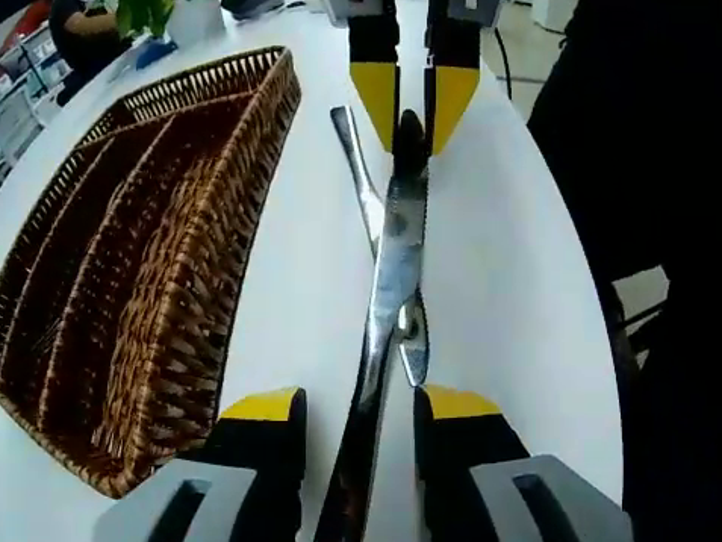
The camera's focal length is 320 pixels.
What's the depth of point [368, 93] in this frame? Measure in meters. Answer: 0.129
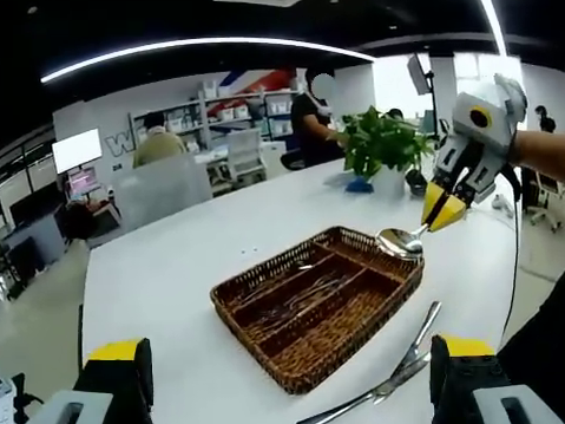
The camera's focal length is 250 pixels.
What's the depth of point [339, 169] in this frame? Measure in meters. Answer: 1.375
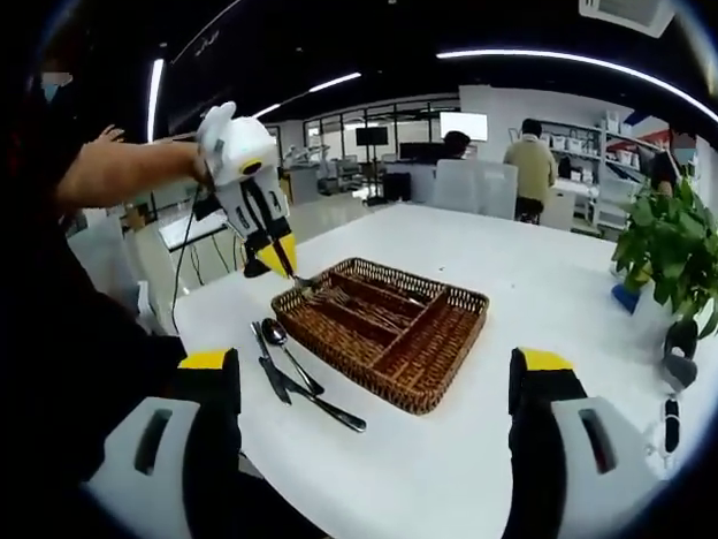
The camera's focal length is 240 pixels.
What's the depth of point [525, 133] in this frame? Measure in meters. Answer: 1.579
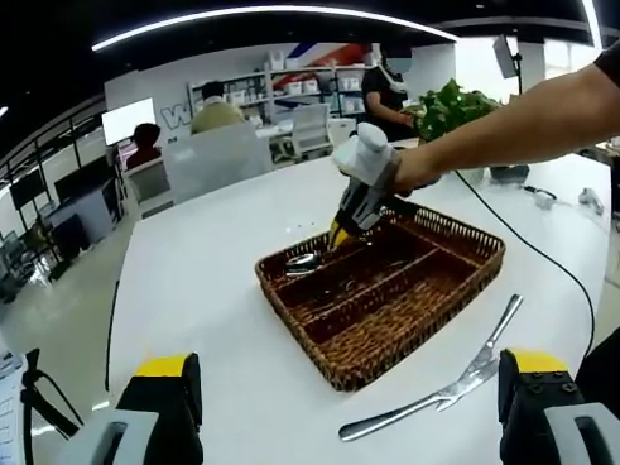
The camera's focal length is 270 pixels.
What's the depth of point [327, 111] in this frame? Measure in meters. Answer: 2.811
